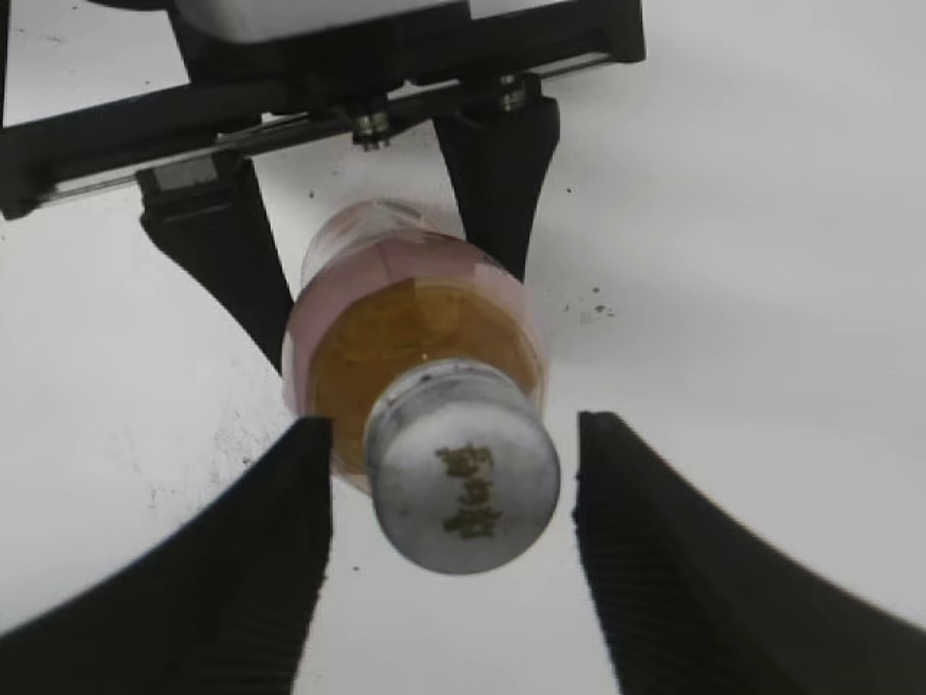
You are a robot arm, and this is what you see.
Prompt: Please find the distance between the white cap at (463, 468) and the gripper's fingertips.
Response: 13 millimeters

